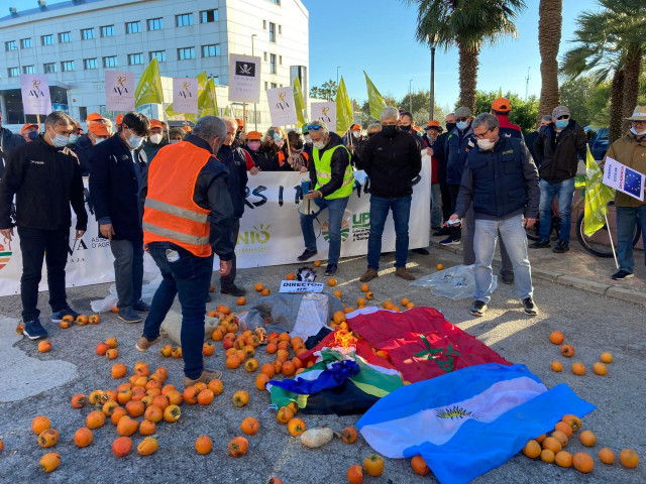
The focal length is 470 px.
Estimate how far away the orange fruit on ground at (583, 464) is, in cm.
273.4
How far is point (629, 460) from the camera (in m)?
2.770
